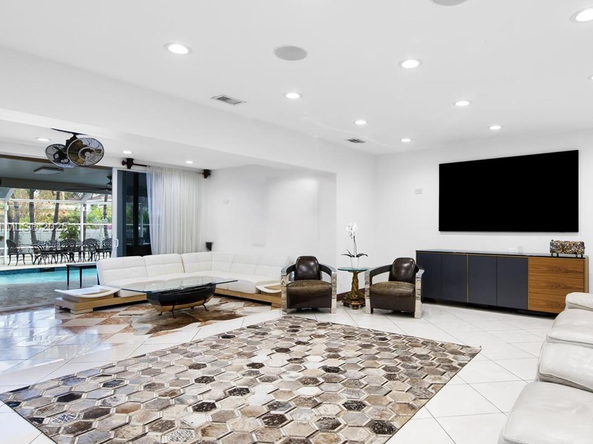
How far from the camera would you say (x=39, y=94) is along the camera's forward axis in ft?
12.0

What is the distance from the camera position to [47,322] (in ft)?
18.7

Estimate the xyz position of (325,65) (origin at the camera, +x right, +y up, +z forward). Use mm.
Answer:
(273, 1394, 3525)

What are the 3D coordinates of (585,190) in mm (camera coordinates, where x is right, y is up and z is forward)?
(4184, 458, 5323)

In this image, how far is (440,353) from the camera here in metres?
3.91

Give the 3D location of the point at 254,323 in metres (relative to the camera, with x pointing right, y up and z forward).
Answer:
(-0.54, -1.39, 5.46)

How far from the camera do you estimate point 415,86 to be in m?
3.92

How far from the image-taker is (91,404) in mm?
3041

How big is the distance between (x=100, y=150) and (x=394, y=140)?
14.0 feet

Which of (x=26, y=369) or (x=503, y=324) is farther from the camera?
(x=503, y=324)

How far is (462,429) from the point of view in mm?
2453

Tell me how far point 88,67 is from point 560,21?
154 inches

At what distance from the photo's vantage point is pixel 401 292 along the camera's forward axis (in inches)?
217

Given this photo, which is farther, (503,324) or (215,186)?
(215,186)

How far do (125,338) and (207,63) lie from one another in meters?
3.25

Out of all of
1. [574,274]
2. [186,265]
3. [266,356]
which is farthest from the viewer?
[186,265]

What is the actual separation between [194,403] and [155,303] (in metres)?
2.93

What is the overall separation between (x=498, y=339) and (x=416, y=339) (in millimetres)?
964

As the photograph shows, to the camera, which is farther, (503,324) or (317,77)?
(503,324)

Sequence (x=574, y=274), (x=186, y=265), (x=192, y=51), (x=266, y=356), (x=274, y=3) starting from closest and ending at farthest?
(x=274, y=3) → (x=192, y=51) → (x=266, y=356) → (x=574, y=274) → (x=186, y=265)

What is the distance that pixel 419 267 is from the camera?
6.03m

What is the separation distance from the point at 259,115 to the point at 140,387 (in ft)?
11.3

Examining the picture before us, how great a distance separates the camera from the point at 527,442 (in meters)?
1.29
